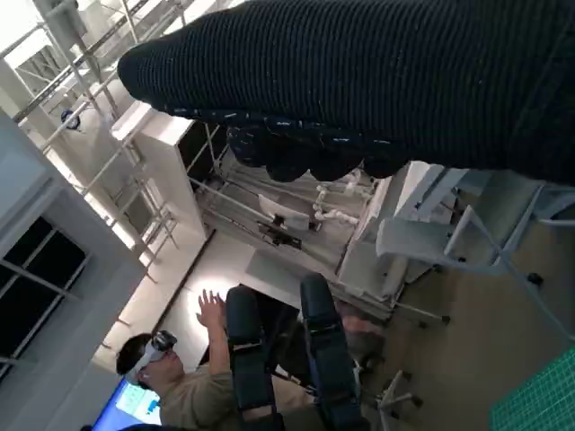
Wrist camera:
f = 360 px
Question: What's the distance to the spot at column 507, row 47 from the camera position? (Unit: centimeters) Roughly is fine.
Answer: About 6 cm from the camera.

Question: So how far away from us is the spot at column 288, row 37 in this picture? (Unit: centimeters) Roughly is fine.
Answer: About 8 cm from the camera.

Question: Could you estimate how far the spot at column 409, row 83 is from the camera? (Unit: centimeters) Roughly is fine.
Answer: I'd estimate 7 cm.

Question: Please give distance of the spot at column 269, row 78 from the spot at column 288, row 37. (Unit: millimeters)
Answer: Somewhere around 10 mm.

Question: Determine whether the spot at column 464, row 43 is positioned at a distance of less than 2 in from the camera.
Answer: No

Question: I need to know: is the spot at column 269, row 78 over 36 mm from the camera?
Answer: Yes

